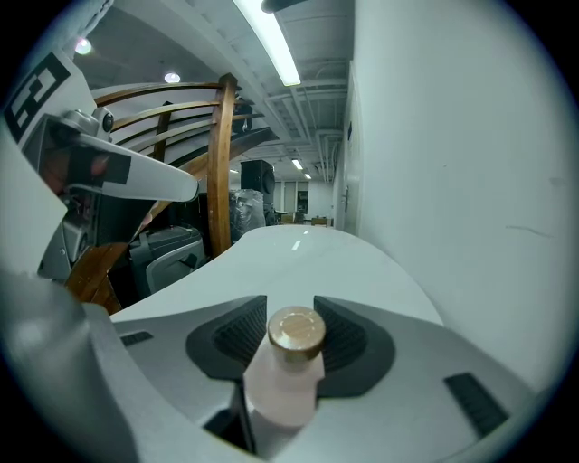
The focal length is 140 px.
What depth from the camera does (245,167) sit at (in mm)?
2210

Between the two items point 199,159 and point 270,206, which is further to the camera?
point 270,206

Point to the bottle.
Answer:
(288, 371)

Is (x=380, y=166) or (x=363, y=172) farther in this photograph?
(x=363, y=172)

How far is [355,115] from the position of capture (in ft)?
2.870

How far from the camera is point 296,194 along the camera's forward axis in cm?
400.2

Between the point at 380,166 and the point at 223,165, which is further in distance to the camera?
the point at 223,165

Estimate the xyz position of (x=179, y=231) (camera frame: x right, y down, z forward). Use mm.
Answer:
(-793, 15, 820)

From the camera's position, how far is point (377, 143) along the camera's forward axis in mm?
508

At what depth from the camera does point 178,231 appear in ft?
2.684

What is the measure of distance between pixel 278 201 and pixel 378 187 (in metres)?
3.639

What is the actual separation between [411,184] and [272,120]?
2342 millimetres

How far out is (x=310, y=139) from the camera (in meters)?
2.429

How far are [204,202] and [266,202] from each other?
1.165m

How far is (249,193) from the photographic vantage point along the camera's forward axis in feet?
5.304

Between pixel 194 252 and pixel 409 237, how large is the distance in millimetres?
1149

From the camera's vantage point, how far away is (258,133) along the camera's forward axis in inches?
69.36

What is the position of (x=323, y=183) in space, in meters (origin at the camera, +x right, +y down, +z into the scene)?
(0.988, -1.417, 3.959)
